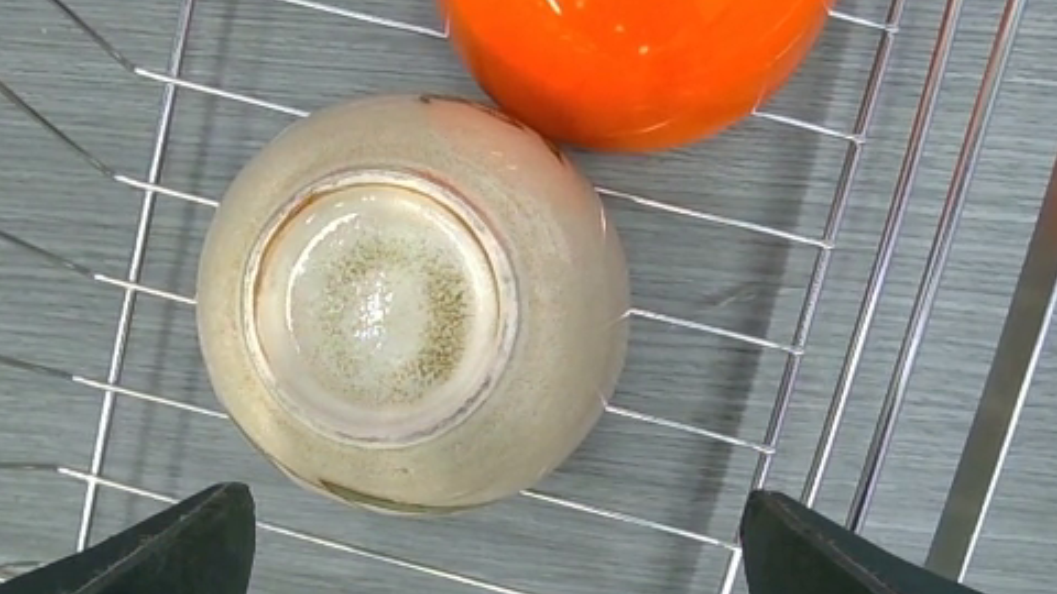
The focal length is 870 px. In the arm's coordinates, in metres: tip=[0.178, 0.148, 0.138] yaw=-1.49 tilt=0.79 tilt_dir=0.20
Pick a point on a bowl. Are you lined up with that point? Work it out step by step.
Bowl: pixel (415, 276)
Where the gripper would land, going straight down: (523, 464)
Gap right in the picture ≈ -0.023 m
Gap up in the picture ≈ 0.043 m
Picture right, in the arm's axes = (cos(yaw), sin(yaw)) = (cos(-1.49), sin(-1.49)) = (0.081, -0.997)
Picture up, in the arm's axes = (-sin(yaw), cos(yaw)) = (0.997, 0.081)
Move = gap right × picture right + gap up × picture up = -0.023 × (0.081, -0.997) + 0.043 × (0.997, 0.081) = (0.041, 0.026) m
New position = tip + move = (0.178, 0.148) + (0.041, 0.026) = (0.219, 0.174) m
Length of the move = √(0.041² + 0.026²) = 0.049 m
Lined up (within 0.02 m)? 0.049 ≥ 0.02, so no
